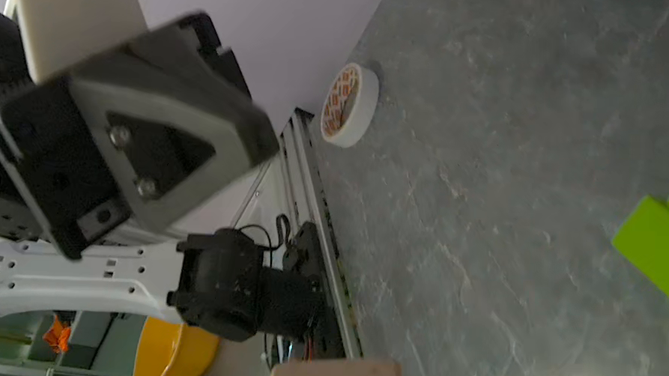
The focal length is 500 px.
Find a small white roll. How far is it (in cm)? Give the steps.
Location: (348, 103)
Opposite edges: (333, 145), (367, 66)
Span in pixels = sqrt((367 - 333)^2 + (145 - 66)^2) = 86 px
Real span ≈ 9.3 cm
Depth = focal length * real span / span in pixels = 500 * 9.3 / 86 = 54.1 cm
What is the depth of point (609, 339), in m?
0.27
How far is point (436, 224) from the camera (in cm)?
41.4
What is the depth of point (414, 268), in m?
0.42
